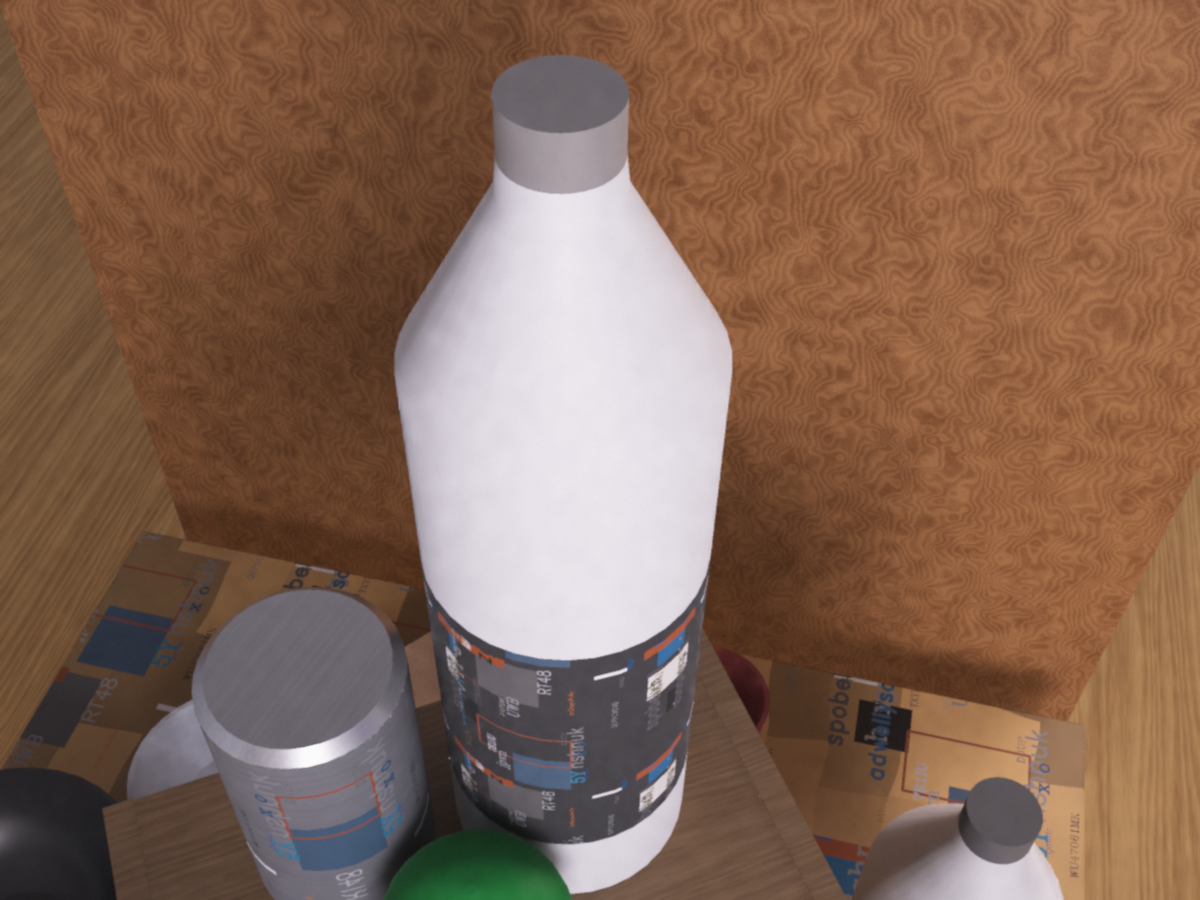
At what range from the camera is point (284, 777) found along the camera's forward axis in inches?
15.88

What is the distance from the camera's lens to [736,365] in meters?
0.833

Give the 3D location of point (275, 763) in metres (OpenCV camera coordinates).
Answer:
(-0.096, 0.092, 0.399)

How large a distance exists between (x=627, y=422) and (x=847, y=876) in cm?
60.9

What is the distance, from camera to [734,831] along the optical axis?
514mm

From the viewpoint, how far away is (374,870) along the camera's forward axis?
0.461 meters

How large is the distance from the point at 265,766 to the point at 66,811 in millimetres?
508

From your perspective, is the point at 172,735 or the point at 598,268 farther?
the point at 172,735

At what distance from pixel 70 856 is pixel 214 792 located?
1.244 ft

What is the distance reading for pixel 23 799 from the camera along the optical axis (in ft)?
2.733

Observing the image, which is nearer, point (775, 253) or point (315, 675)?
point (315, 675)

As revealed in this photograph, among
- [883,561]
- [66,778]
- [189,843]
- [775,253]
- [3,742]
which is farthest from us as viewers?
[3,742]

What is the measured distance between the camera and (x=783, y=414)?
854 millimetres

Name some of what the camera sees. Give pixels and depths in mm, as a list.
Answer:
- bottle [565,483]: 325 mm

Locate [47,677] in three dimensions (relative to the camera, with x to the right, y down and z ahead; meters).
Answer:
(-0.750, 0.309, 1.841)

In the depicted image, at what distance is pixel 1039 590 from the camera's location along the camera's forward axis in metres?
0.919

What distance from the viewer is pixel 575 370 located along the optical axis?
31.5 centimetres

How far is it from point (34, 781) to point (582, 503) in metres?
0.629
